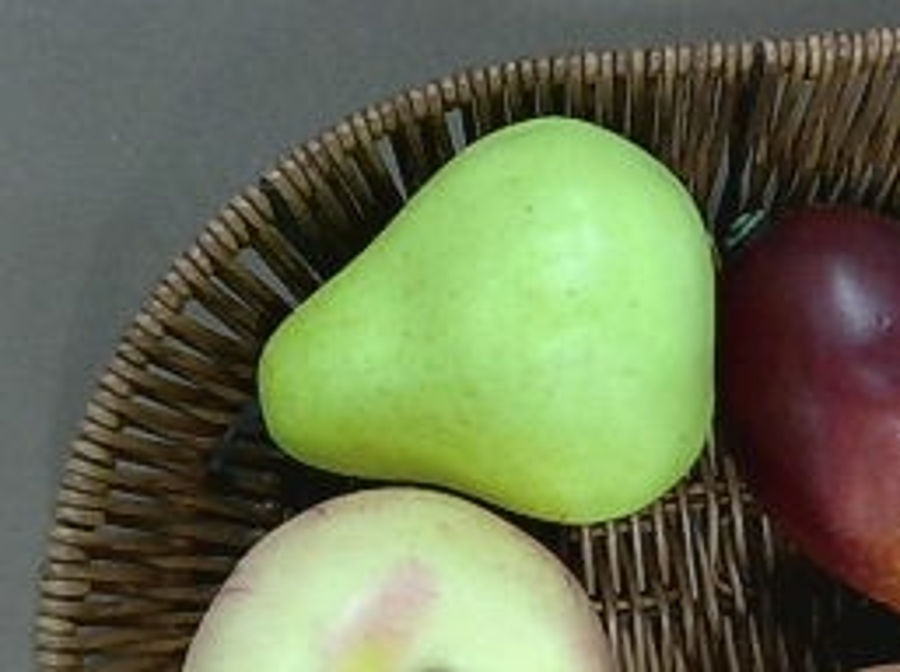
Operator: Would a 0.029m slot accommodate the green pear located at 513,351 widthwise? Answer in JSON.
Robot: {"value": false}
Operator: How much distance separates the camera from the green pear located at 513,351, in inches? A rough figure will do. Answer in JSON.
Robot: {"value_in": 11}
